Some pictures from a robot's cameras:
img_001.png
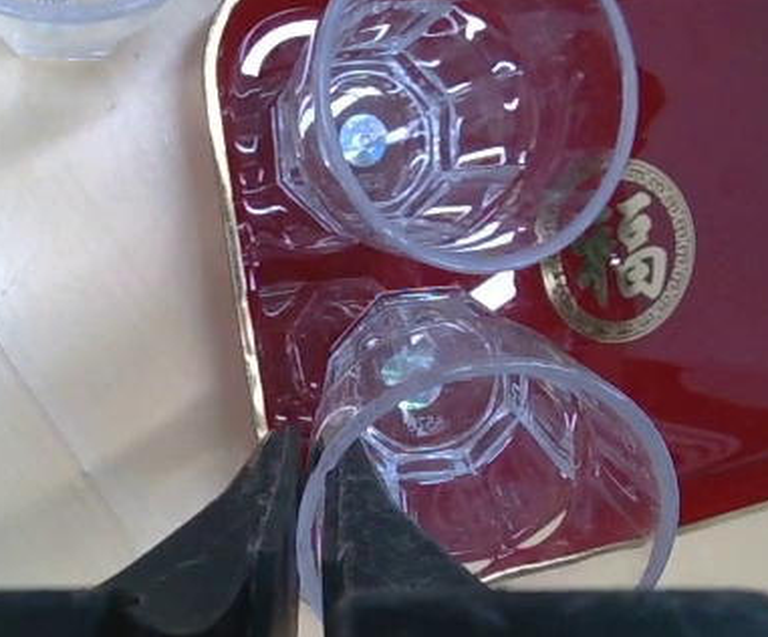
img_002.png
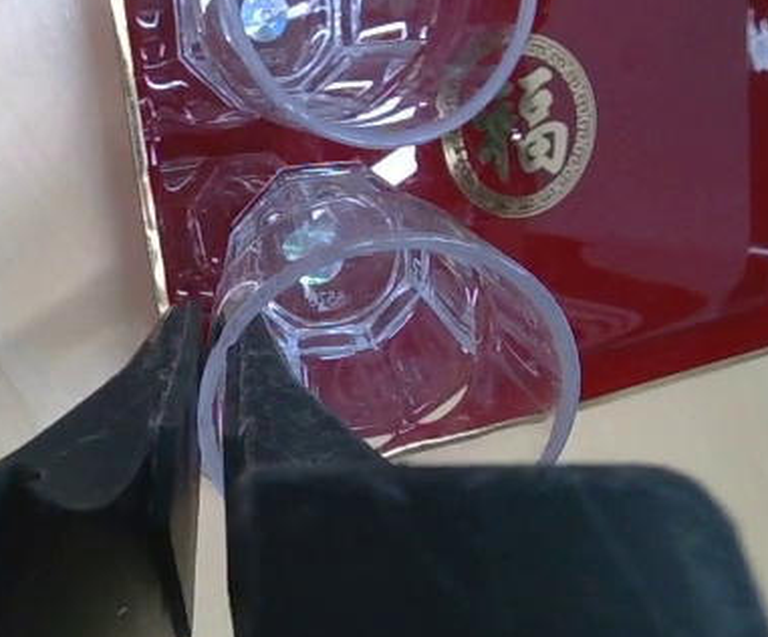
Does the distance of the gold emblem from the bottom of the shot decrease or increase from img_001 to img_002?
increase

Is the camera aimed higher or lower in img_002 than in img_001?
lower

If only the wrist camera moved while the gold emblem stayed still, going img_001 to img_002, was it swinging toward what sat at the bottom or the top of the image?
the bottom

